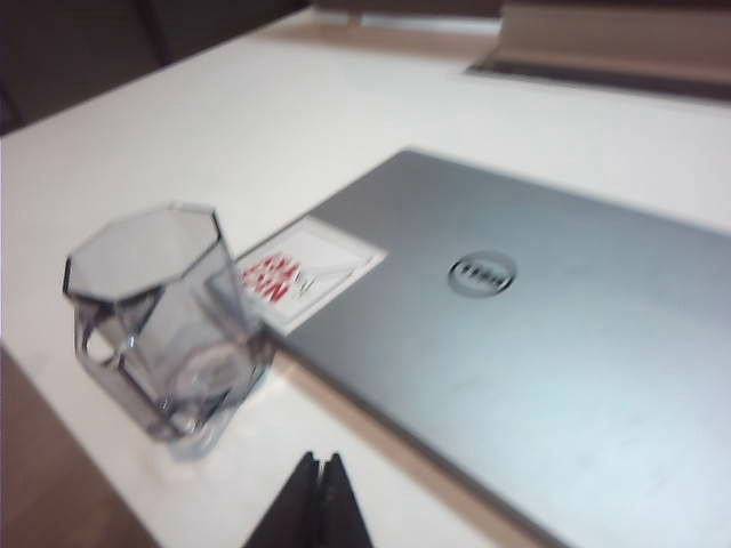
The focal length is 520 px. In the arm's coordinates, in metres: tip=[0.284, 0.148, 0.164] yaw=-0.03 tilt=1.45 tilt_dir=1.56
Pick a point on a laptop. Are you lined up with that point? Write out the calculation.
Laptop: at (537, 355)
Spot straight below the gripper: below the image
Error right in the image ≈ 0.075 m
Error up in the image ≈ 0.135 m
Image right, in the arm's axes = (cos(yaw), sin(yaw)) = (cos(-0.03), sin(-0.03)) = (1.000, -0.030)
Image up, in the arm's axes = (-sin(yaw), cos(yaw)) = (0.030, 1.000)
Move = error right · image right + error up · image up = 0.075 · (1.000, -0.030) + 0.135 · (0.030, 1.000) = (0.079, 0.133) m
Target = tip + move = (0.284, 0.148) + (0.079, 0.133) = (0.363, 0.281) m
Length of the move = √(0.079² + 0.133²) = 0.155 m
Lined up (within 0.02 m)? 0.155 ≥ 0.02, so no
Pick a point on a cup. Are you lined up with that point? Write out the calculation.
Cup: at (161, 325)
Spot straight below the gripper: below the image
Error right in the image ≈ -0.102 m
Error up in the image ≈ 0.120 m
Image right, in the arm's axes = (cos(yaw), sin(yaw)) = (cos(-0.03), sin(-0.03)) = (1.000, -0.030)
Image up, in the arm's axes = (-sin(yaw), cos(yaw)) = (0.030, 1.000)
Move = error right · image right + error up · image up = -0.102 · (1.000, -0.030) + 0.120 · (0.030, 1.000) = (-0.098, 0.123) m
Target = tip + move = (0.284, 0.148) + (-0.098, 0.123) = (0.186, 0.271) m
Length of the move = √((-0.098)² + 0.123²) = 0.157 m
Lined up (within 0.02 m)? 0.157 ≥ 0.02, so no
